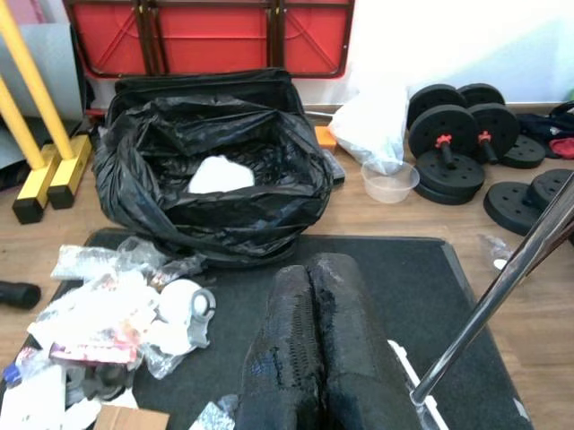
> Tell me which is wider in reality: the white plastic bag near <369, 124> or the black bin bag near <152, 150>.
The black bin bag.
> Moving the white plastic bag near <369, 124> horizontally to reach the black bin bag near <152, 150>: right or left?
Left.
